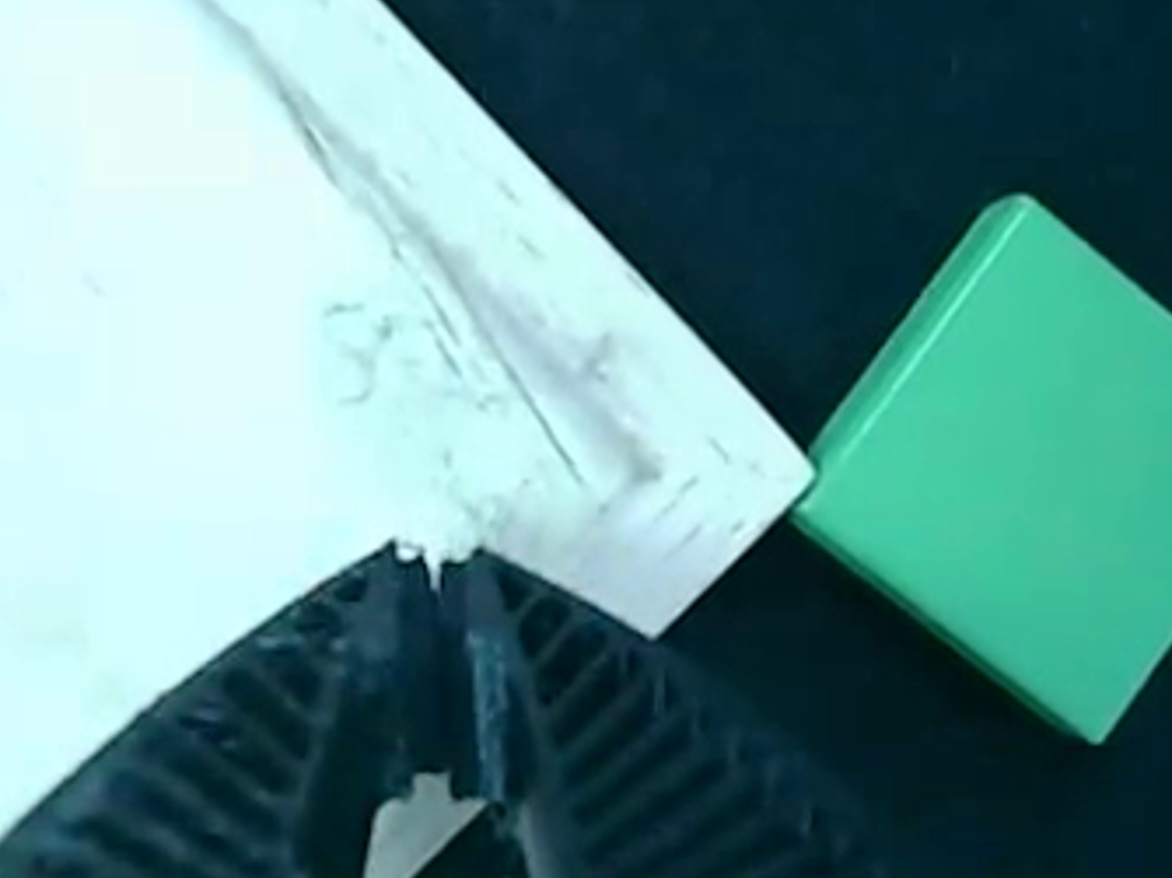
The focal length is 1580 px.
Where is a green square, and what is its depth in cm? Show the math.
Position in the image: (1061, 463)
Edge pixels: (929, 628), (1166, 312)
Span in pixels = √((1166 − 929)² + (628 − 312)²) = 395 px
Physical span ≈ 3.6 cm
Depth = focal length × physical span / span in pixels = 1580 × 3.6 / 395 = 14.4 cm
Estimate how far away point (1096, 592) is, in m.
0.142
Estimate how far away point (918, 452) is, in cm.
14.0
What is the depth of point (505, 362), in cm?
14.1
